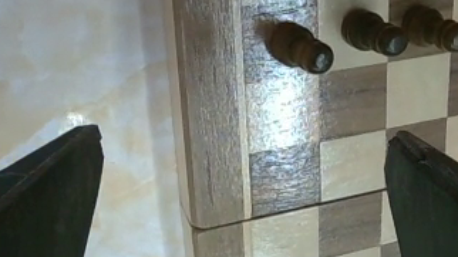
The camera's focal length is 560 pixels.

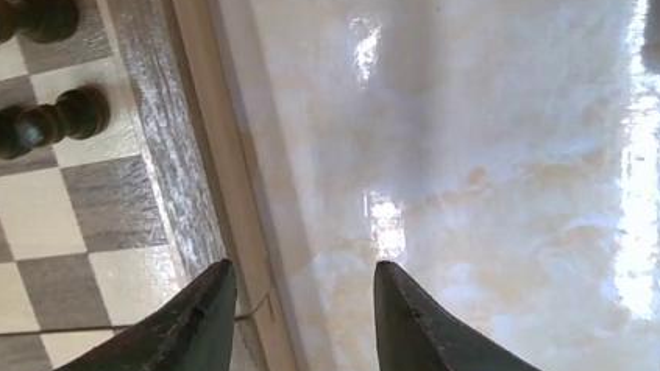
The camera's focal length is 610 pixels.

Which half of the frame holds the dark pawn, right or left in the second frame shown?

left

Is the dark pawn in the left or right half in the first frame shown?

right

